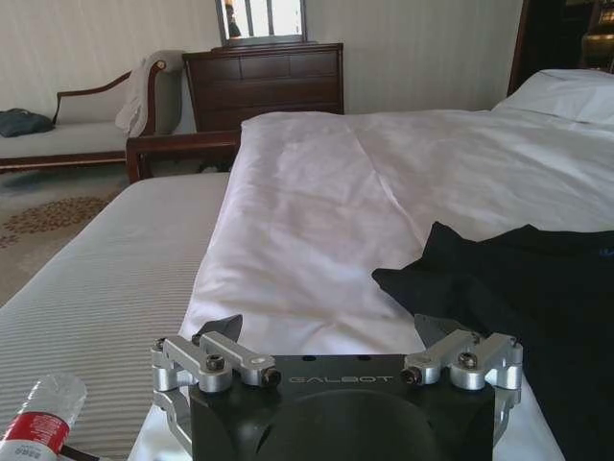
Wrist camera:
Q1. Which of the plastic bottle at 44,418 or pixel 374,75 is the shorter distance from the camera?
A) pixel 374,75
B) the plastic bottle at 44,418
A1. B

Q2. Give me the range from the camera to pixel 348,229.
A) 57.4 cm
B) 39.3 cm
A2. A

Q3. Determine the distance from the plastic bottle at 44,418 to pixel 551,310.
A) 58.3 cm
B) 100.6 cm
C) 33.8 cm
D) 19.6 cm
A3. A

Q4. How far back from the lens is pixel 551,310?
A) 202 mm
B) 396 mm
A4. B

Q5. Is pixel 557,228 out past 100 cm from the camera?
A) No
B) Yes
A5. A

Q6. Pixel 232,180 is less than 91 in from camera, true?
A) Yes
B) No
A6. A

